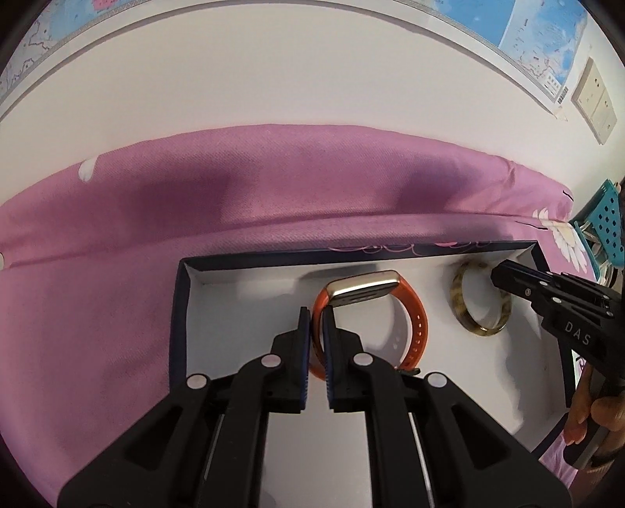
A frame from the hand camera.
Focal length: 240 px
Comparing the surface at (243, 98) and the surface at (436, 195), the smaller distance from the camera belongs to the surface at (243, 98).
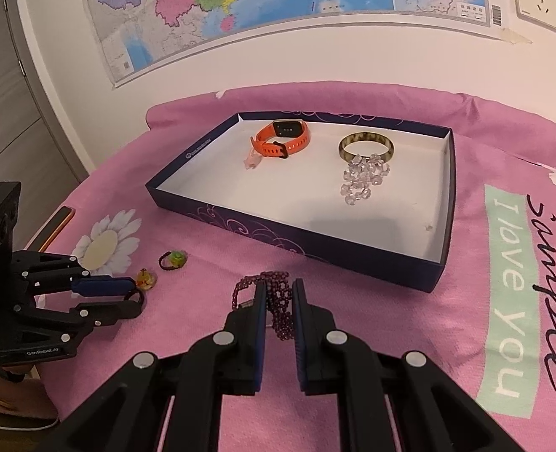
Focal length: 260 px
Comparing the surface at (467, 244) and the surface at (362, 42), the smaller distance from the camera belongs to the surface at (467, 244).
